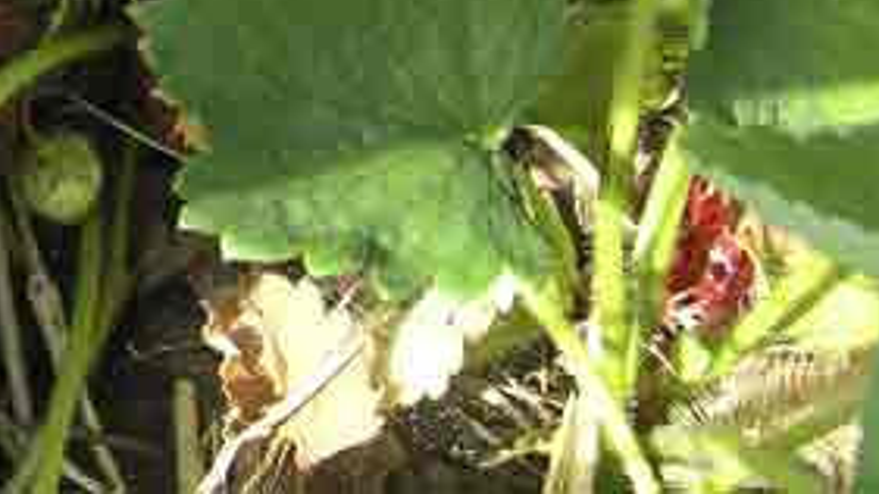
<question>Give your best guess for how wide the dry brown leaf at (295, 367) is. Answer in cm.</question>
<answer>2.8 cm</answer>
<question>Let me check the distance from the thick leaf stalk at (624, 136) to the dry brown leaf at (295, 367). Answer in cm.</question>
<answer>6.4 cm</answer>
